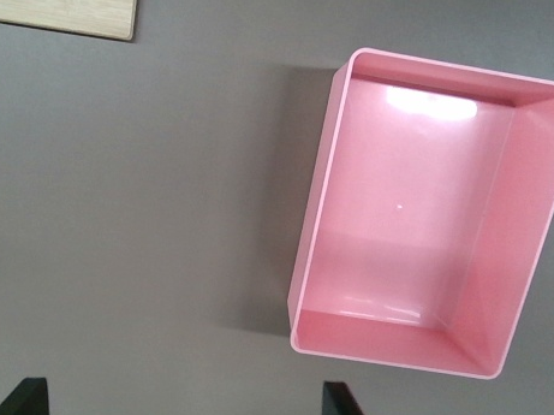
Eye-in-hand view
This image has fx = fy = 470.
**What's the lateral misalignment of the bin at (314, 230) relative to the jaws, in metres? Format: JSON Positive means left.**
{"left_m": -0.113}

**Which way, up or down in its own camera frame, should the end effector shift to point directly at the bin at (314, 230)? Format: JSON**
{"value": "up"}

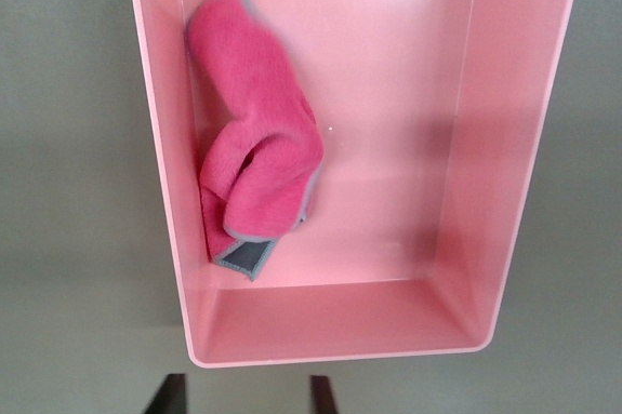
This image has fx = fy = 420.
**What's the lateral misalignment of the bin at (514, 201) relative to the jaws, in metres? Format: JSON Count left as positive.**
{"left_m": -0.178}

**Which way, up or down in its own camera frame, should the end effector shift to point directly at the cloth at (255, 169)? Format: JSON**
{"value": "up"}

